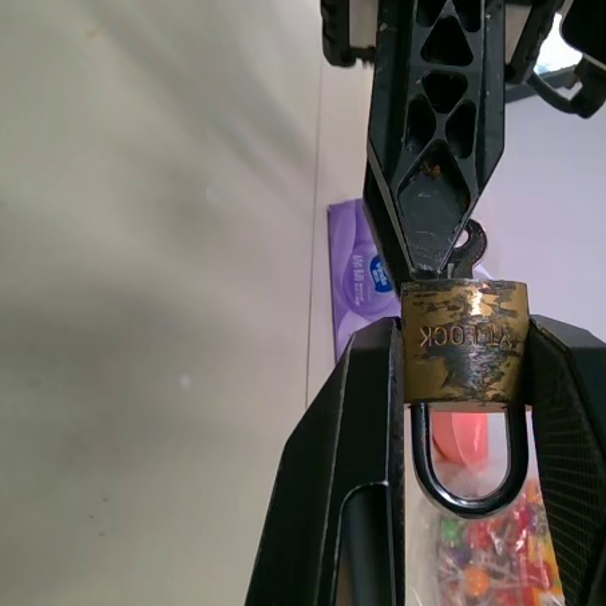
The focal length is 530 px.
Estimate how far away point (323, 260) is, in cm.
38.1
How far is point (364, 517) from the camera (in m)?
0.061
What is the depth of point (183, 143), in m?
0.255
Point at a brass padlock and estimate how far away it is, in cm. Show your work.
Pixel: (463, 341)
Edge pixels: (403, 341), (525, 339)
Size in the image = √((525 - 403)² + (341 - 339)²) = 122 px
Physical size ≈ 2.1 cm
Distance from the camera = focal length · physical size / size in the image = 530 · 2.1 / 122 = 9.1 cm
